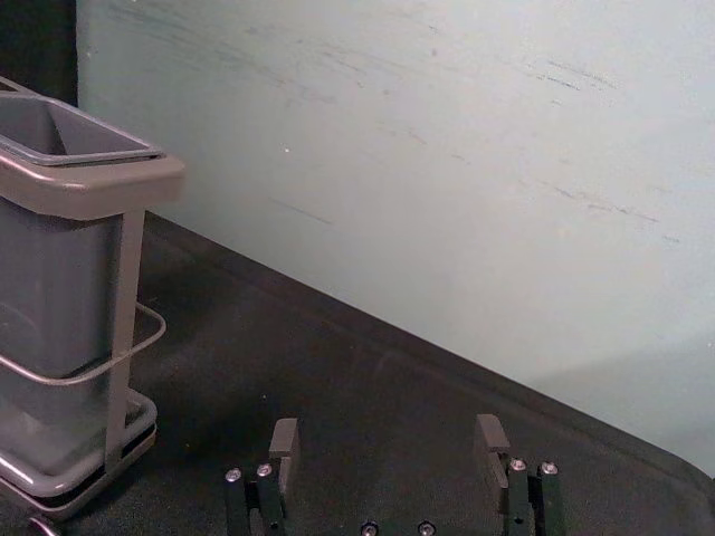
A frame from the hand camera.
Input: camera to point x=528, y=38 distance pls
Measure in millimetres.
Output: 562 mm
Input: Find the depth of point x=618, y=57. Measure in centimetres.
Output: 54.0 cm
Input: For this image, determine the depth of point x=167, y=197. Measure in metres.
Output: 0.166 m
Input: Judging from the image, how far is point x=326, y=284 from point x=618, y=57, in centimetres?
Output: 53.4 cm
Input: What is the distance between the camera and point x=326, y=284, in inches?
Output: 30.8 in
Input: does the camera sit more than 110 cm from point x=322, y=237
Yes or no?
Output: no
